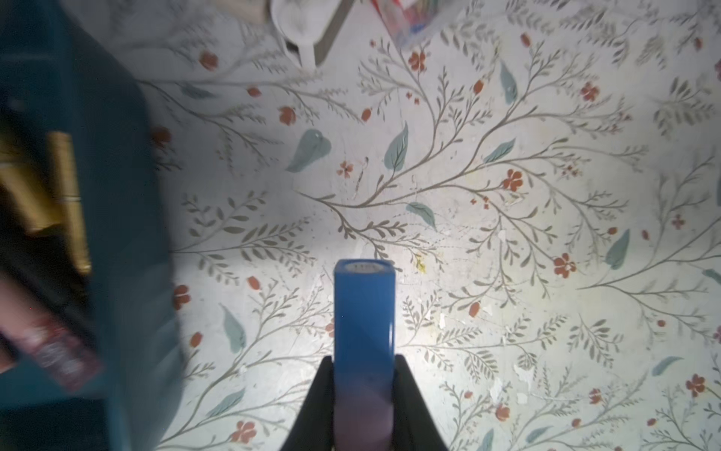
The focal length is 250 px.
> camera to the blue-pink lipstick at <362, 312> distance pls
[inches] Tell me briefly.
Around 2.8 in.
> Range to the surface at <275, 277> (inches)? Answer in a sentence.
The depth is 6.7 in.
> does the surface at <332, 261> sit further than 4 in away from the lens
Yes
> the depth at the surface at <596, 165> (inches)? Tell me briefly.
Close to 7.8 in.
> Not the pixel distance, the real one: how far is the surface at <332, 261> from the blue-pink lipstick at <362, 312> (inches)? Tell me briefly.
Approximately 4.1 in.
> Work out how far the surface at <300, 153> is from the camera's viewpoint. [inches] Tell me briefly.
Depth: 6.6 in.
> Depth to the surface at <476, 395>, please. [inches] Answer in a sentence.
Its depth is about 7.6 in.
